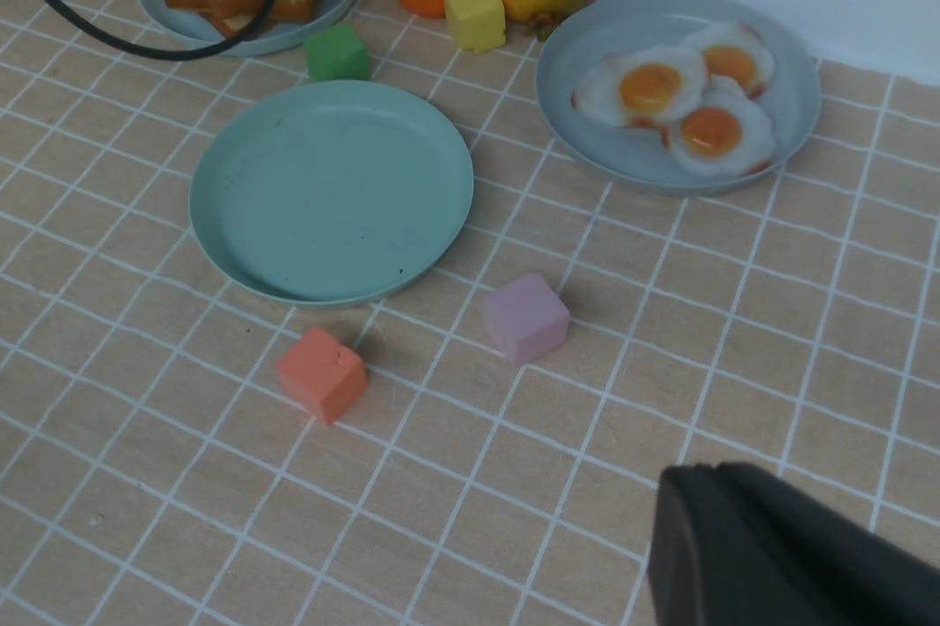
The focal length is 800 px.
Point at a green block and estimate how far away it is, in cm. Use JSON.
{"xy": [332, 47], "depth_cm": 57.0}
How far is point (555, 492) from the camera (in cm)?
42.8
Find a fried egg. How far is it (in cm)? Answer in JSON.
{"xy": [639, 89], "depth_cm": 54.8}
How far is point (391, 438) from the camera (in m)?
0.45
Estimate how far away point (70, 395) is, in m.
0.48
